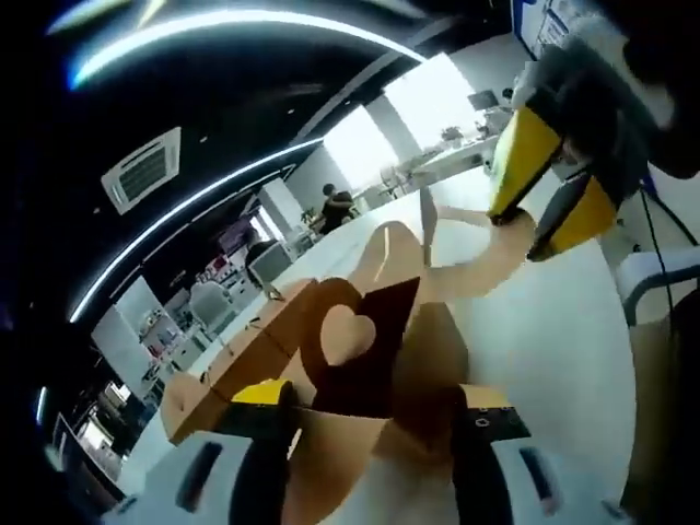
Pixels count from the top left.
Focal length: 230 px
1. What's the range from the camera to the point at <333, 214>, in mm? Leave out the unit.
3325
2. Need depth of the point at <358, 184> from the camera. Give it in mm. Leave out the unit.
4734
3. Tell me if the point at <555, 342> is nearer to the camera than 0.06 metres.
no
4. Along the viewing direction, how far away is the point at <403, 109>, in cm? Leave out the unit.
336.9
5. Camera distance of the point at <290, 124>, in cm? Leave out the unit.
330.1
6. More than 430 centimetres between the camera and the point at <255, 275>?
no
